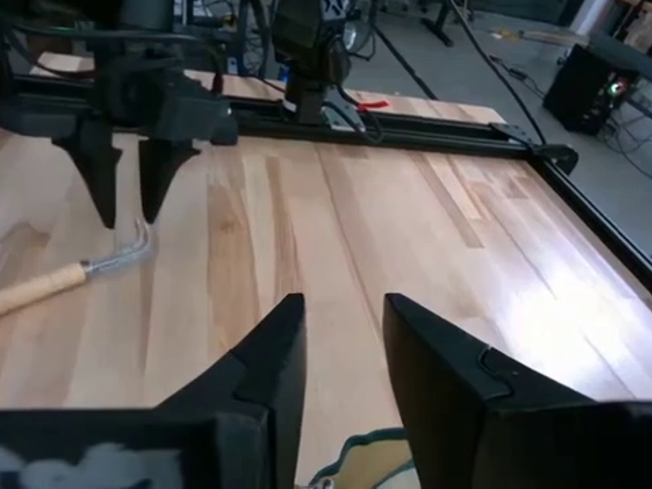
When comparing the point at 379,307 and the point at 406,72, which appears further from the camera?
the point at 406,72

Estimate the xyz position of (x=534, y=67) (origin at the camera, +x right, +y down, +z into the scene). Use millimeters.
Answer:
(1960, -1671, 4189)

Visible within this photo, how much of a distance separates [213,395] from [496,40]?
211.24 inches

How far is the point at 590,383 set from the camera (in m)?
0.39

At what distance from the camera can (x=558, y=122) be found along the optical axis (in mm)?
3312

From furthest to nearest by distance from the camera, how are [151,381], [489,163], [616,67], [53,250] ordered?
[616,67] → [489,163] → [53,250] → [151,381]

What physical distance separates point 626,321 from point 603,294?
0.04 meters

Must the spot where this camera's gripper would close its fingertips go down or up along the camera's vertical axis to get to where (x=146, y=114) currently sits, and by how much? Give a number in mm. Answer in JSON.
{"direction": "up", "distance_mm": 109}

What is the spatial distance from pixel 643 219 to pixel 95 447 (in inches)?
120.03

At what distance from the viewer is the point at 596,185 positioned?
8.789 feet

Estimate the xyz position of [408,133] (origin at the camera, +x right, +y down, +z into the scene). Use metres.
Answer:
(0.117, -0.159, 0.638)

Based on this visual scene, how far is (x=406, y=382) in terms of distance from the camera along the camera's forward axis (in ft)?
0.29

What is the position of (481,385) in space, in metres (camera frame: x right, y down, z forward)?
(0.022, 0.020, 0.064)

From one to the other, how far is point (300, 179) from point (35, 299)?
297 mm

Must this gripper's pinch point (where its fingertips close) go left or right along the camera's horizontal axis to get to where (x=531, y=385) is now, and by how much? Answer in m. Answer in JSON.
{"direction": "right", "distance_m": 0.022}

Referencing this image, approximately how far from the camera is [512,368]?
6.9 centimetres

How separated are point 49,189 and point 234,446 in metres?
0.46

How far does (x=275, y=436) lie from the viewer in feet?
0.20

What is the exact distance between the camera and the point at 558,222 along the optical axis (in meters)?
0.58

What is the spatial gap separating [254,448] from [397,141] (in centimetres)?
61.2

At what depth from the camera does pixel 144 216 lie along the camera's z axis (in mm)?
384

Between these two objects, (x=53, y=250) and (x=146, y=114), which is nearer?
(x=146, y=114)

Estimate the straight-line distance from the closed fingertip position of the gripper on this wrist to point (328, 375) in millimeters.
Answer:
243

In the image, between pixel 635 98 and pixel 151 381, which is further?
pixel 635 98

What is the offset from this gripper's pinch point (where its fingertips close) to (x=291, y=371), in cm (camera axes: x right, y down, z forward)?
(-1.3, 0.4, -3.4)

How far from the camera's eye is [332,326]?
373 mm

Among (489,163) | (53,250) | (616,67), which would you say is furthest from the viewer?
(616,67)
